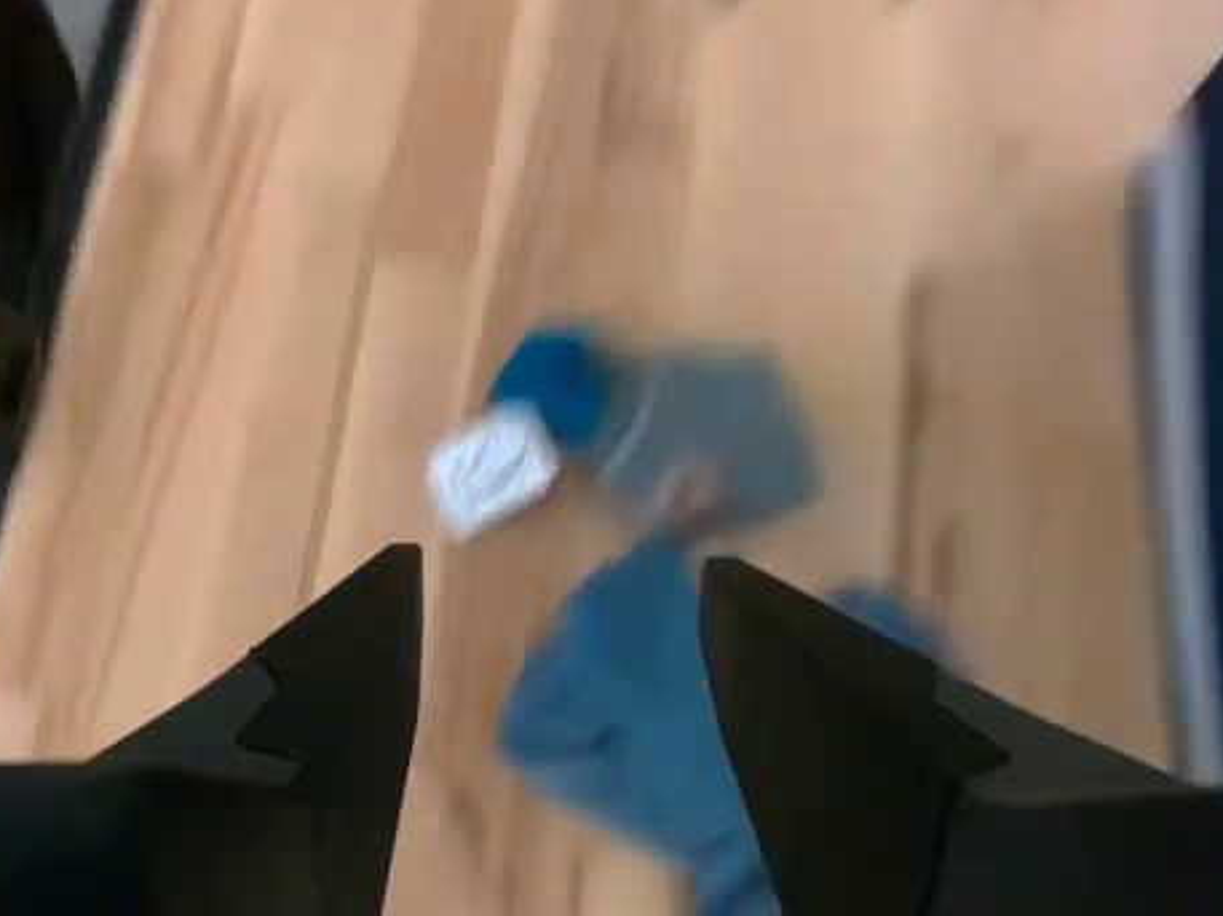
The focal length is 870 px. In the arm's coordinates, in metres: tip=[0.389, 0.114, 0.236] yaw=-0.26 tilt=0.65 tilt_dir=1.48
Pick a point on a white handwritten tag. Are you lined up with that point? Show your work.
White handwritten tag: pixel (496, 462)
Where the gripper would land if it went straight down: (591, 647)
Offset right in the image ≈ -0.034 m
Offset up in the image ≈ 0.070 m
Image right, in the arm's axes = (cos(yaw), sin(yaw)) = (cos(-0.26), sin(-0.26)) = (0.966, -0.257)
Image up, in the arm's axes = (-sin(yaw), cos(yaw)) = (0.257, 0.966)
Move = offset right * image right + offset up * image up = -0.034 * (0.966, -0.257) + 0.070 * (0.257, 0.966) = (-0.015, 0.076) m
Goal = tip + move = (0.389, 0.114) + (-0.015, 0.076) = (0.374, 0.190) m
Distance to move = sqrt((-0.015)^2 + 0.076^2) = 0.077 m
Lined up (within 0.02 m)? 0.077 >= 0.02, so no
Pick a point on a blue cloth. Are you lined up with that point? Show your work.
Blue cloth: pixel (549, 378)
Where the gripper would land if it went straight down: (591, 647)
Offset right in the image ≈ -0.014 m
Offset up in the image ≈ 0.102 m
Image right, in the arm's axes = (cos(yaw), sin(yaw)) = (cos(-0.26), sin(-0.26)) = (0.966, -0.257)
Image up, in the arm's axes = (-sin(yaw), cos(yaw)) = (0.257, 0.966)
Move = offset right * image right + offset up * image up = -0.014 * (0.966, -0.257) + 0.102 * (0.257, 0.966) = (0.013, 0.102) m
Goal = tip + move = (0.389, 0.114) + (0.013, 0.102) = (0.402, 0.216) m
Distance to move = sqrt(0.013^2 + 0.102^2) = 0.103 m
Lined up (within 0.02 m)? 0.103 >= 0.02, so no
